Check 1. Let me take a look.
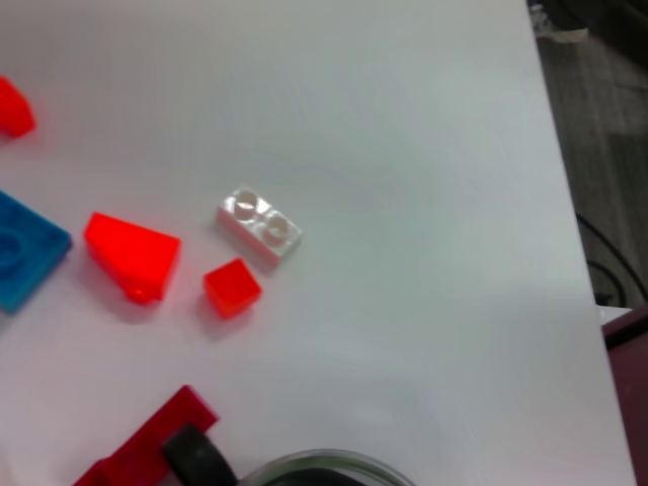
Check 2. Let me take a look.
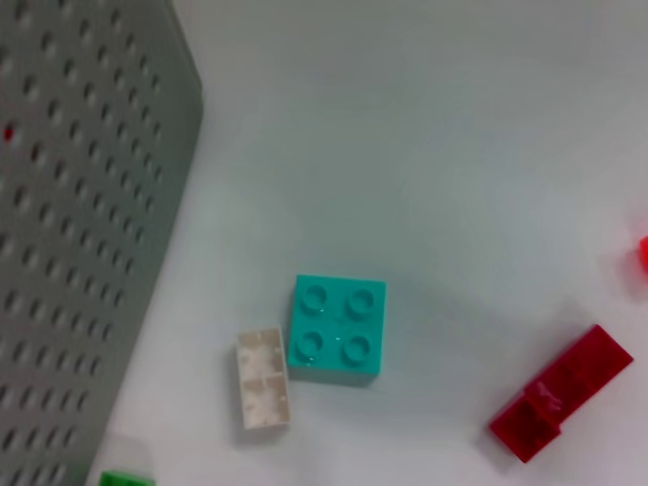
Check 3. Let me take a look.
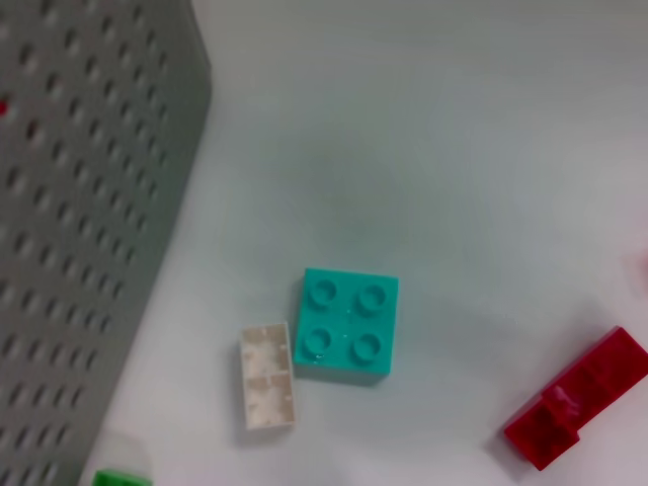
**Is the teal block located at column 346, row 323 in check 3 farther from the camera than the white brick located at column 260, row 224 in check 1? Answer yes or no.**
No.

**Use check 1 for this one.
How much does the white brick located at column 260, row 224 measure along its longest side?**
1.2 inches.

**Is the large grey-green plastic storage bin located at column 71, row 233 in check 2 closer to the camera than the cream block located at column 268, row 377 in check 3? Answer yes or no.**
Yes.

